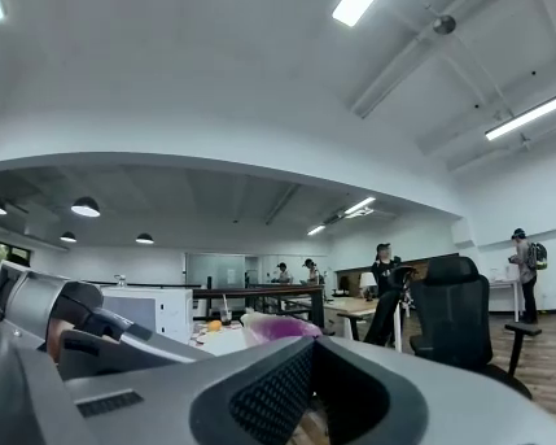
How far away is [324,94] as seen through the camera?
2467 mm

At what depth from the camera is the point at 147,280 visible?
493.8cm

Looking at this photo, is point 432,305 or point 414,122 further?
point 414,122

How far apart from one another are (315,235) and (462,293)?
4.683 m

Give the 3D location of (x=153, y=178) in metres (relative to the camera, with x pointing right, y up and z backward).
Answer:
(-2.560, 0.924, -3.837)

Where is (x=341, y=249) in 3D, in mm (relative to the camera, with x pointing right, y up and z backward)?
(1751, -748, -5184)

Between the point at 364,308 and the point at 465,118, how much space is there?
3.274 meters

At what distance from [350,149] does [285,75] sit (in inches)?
51.23

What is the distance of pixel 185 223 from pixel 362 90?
514.4 centimetres

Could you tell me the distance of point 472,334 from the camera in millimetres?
644

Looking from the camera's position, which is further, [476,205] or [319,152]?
[476,205]

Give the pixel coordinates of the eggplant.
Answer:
(279, 326)

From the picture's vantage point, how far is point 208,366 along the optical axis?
0.068 meters

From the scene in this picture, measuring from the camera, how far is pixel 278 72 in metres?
2.273

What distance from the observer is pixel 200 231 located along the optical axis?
5468 millimetres

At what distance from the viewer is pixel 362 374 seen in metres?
0.059

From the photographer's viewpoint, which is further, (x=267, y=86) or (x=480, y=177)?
(x=480, y=177)

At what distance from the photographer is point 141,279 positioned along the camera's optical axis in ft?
16.142
